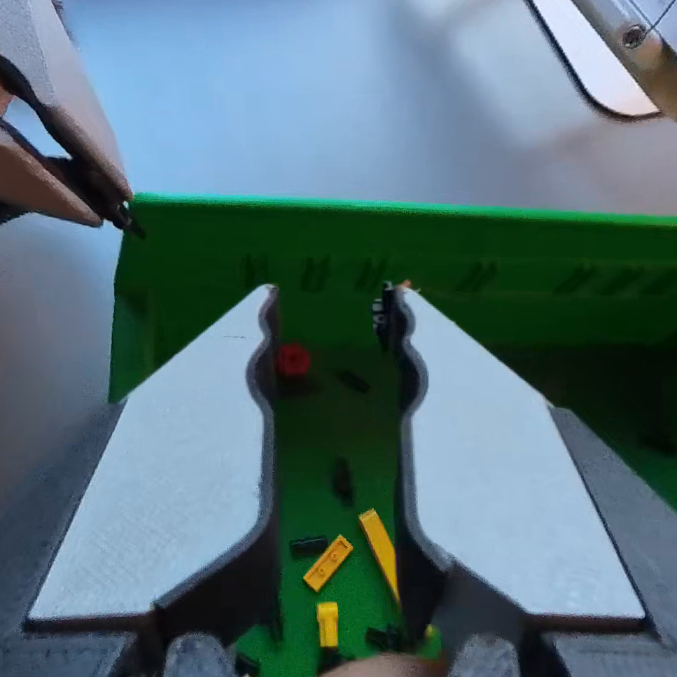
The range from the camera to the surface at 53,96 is 0.14 metres.
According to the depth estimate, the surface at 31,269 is 0.27 metres from the camera.
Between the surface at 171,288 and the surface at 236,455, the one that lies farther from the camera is the surface at 171,288.
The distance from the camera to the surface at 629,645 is 0.06 metres.
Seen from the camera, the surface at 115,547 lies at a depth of 0.07 metres.
